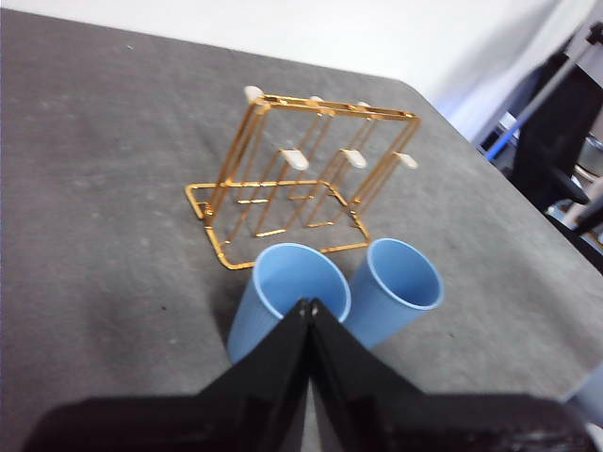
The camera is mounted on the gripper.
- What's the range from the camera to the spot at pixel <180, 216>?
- Approximately 47.1 centimetres
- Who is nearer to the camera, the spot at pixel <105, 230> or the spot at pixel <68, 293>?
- The spot at pixel <68, 293>
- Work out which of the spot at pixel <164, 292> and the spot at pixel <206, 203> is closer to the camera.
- The spot at pixel <164, 292>
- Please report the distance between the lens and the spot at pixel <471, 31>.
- Approximately 112.6 centimetres
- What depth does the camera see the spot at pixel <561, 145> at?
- Approximately 144.5 centimetres
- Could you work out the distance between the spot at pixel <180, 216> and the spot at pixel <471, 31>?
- Approximately 100.0 centimetres
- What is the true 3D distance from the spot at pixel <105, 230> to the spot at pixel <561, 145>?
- Approximately 149.3 centimetres
